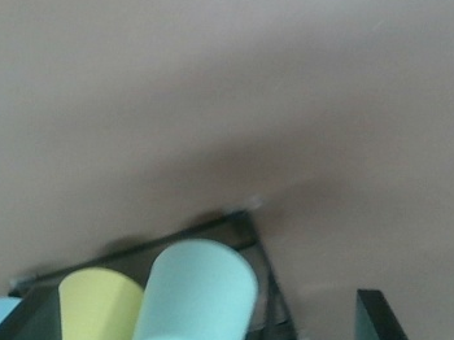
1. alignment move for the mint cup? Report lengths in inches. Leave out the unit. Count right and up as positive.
(-0.6, -2.4)
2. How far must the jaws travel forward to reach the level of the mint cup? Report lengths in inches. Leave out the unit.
3.7
